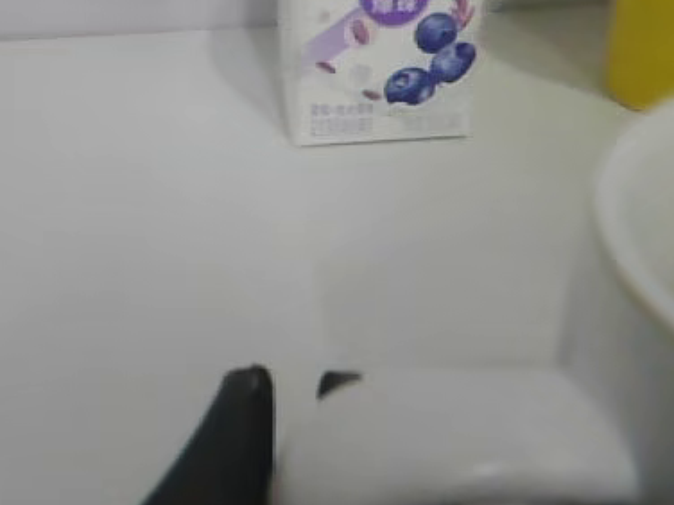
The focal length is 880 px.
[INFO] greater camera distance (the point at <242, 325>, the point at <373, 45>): point at <373, 45>
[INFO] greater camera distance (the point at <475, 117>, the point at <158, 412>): point at <475, 117>
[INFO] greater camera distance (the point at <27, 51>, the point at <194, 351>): point at <27, 51>
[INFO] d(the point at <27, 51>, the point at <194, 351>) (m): 0.173
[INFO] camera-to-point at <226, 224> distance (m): 0.233
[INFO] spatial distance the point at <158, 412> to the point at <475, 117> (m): 0.150
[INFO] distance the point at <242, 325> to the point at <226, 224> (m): 0.040
